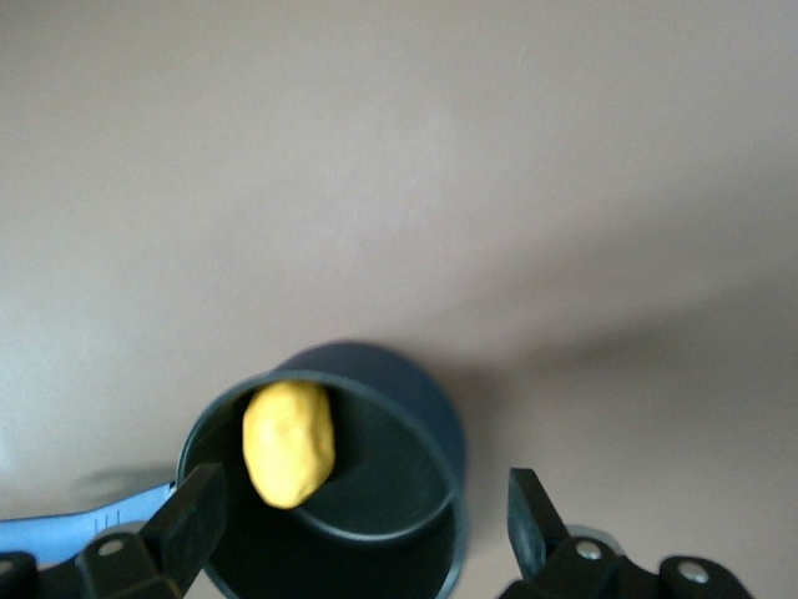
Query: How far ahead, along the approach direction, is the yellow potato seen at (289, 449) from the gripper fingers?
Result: 13 cm
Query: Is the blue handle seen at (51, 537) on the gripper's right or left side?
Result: left
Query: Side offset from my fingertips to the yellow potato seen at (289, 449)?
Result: left by 6 cm
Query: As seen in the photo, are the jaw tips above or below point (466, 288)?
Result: below
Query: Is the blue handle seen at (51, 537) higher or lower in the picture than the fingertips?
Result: lower
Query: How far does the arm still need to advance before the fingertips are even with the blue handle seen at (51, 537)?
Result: 12 cm
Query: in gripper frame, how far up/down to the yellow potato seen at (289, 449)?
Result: down by 5 cm
